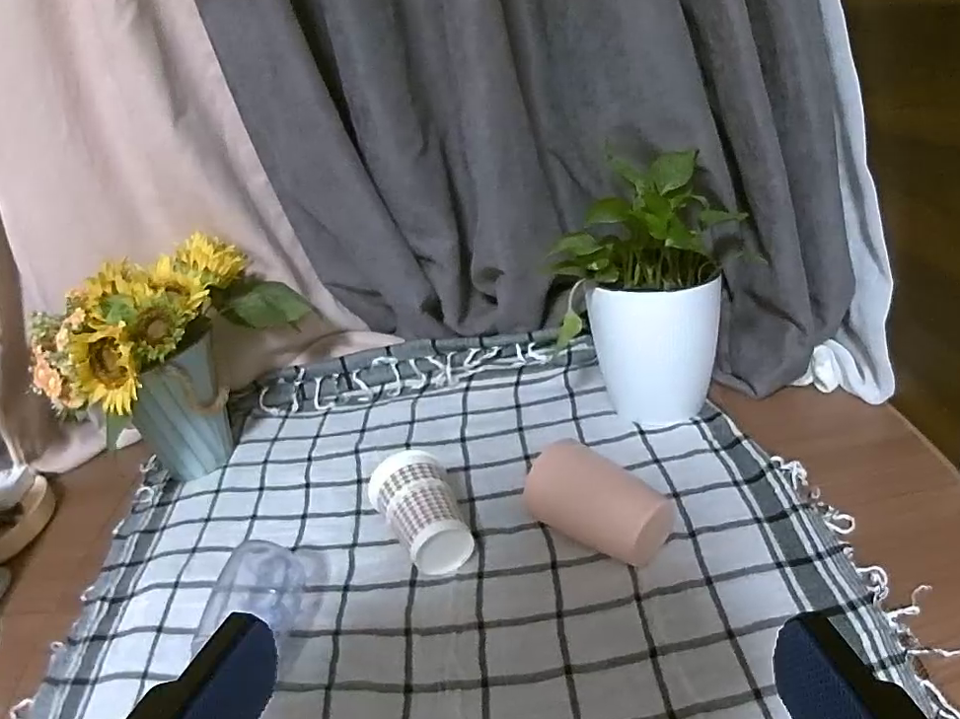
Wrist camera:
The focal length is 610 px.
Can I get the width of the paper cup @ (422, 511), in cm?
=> 5.7 cm
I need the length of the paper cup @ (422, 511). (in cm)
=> 11.2 cm
